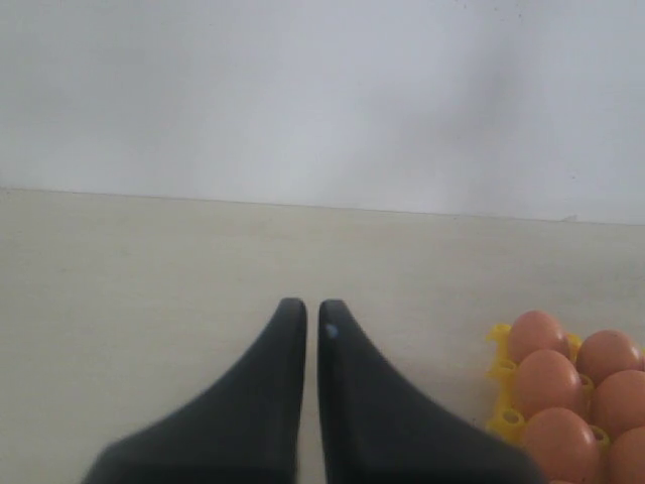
Q: Does the camera see point x=577, y=96 from a shorter distance than the tray near x=501, y=374?
A: no
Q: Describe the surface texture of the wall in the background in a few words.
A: Mostly smooth and plain
Q: In this picture, how far from the camera is point x=354, y=209? No need to be exact. Tell me briefly.
A: Point x=354, y=209 sits about 0.64 meters away.
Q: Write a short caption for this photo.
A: Gripper approaching a tabletop scene
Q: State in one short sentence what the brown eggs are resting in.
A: The brown eggs are in a yellow egg tray.
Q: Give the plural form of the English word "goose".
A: Geese
